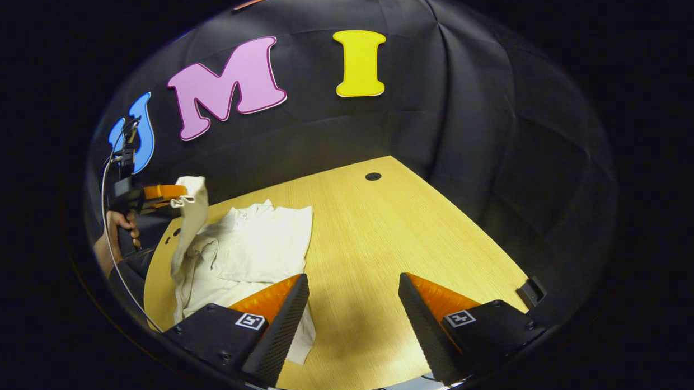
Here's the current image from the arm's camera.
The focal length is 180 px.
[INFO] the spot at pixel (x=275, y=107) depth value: 46.9cm
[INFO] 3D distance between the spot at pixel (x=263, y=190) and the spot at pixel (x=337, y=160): 32.9cm
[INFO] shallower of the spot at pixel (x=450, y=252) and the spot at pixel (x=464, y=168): the spot at pixel (x=450, y=252)
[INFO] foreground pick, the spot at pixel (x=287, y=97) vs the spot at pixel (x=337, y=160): the spot at pixel (x=287, y=97)
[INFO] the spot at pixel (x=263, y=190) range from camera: 67.4cm
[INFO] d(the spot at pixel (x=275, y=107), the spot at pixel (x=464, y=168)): 78.1cm
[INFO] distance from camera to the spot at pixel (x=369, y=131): 64.7cm
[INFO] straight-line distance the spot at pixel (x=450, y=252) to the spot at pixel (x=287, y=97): 64.6cm
